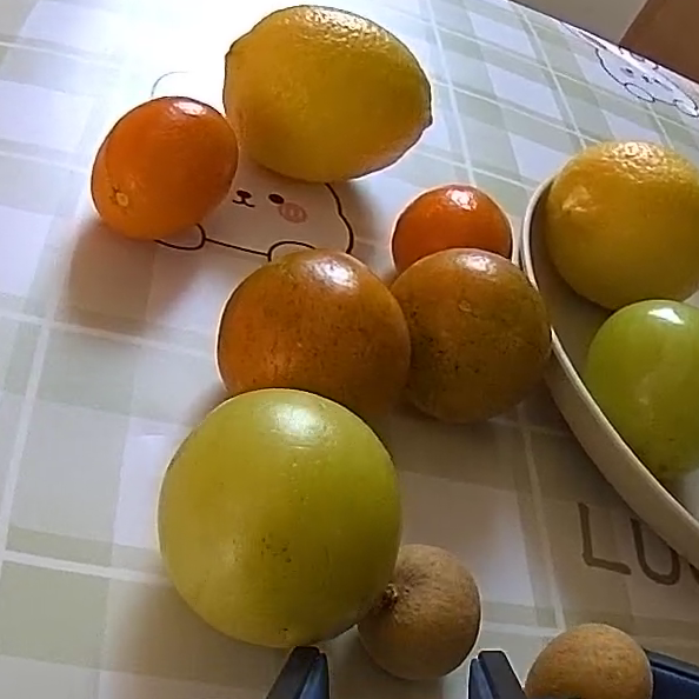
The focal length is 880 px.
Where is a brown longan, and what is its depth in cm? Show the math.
Pixel: (418, 612)
Endpoints: (394, 675), (458, 559)
Apparent size = √((458 − 394)² + (675 − 559)²) = 132 px
Real size ≈ 2.6 cm
Distance from the camera = focal length × real size / apparent size = 880 × 2.6 / 132 = 17.3 cm
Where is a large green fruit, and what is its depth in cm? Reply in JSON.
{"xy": [281, 516], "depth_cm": 13.4}
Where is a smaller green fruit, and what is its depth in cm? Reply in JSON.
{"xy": [663, 385], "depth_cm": 21.7}
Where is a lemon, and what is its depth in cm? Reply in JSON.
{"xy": [328, 92], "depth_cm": 22.9}
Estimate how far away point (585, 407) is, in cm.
21.4
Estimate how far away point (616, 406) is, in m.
0.222
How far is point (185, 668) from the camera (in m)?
0.163
